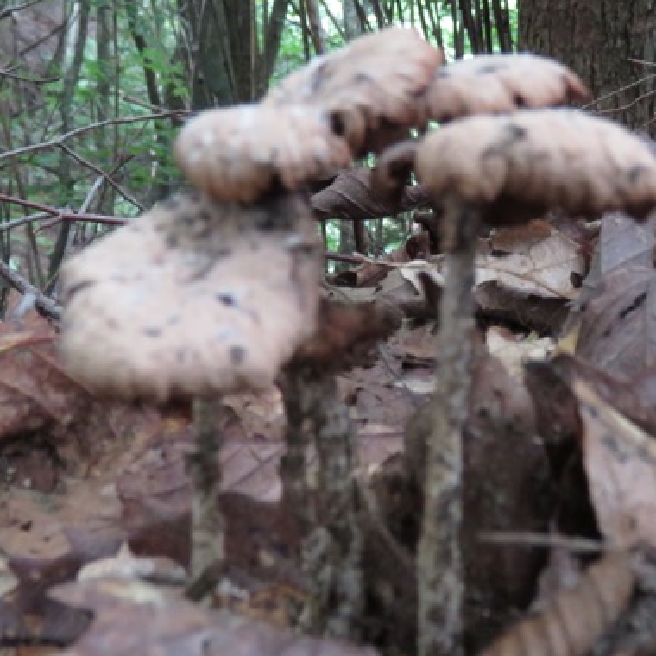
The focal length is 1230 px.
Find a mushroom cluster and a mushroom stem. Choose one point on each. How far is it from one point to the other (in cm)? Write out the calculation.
Mushroom cluster: pixel (270, 266), depth: about 17.5 cm
Mushroom stem: pixel (449, 453), depth: about 18.6 cm
Offset in the image plane: about 3.8 cm
Depth offset = 18.6 - 17.5 = 1.1 cm
Total distance = sqrt(offset in the image plane^2 + depth offset^2) = sqrt(3.8^2 + 1.1^2) = 4.0 cm
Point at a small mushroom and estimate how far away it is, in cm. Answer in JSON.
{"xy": [472, 202], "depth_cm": 17.6}
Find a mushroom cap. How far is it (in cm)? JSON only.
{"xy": [542, 164], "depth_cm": 16.5}
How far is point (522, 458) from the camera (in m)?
0.206
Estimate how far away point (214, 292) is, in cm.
16.7
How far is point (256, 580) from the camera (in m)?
0.211
